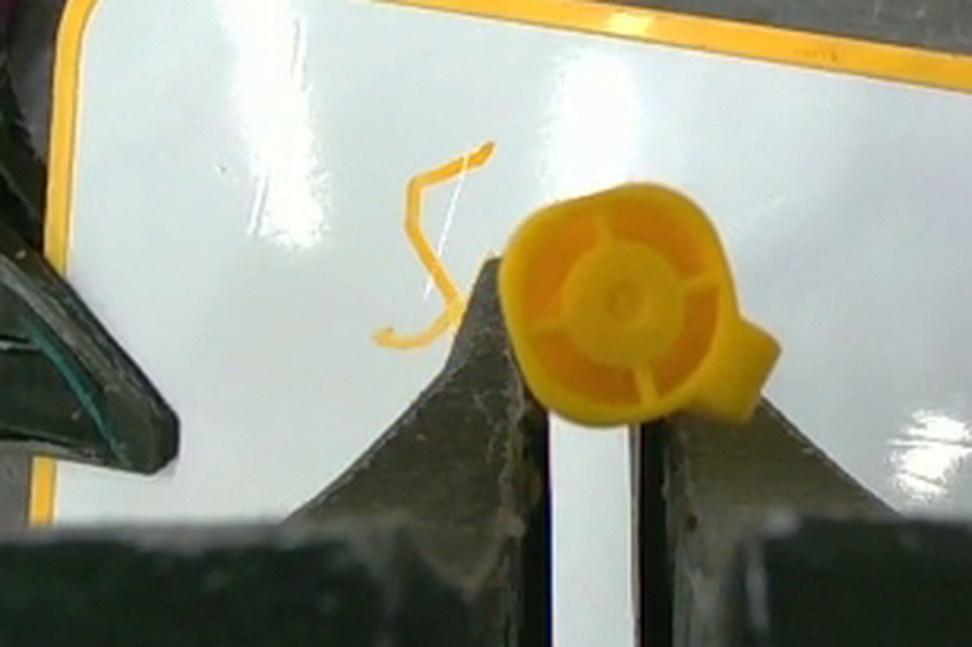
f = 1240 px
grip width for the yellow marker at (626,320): 1.7 cm
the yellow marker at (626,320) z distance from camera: 9.0 cm
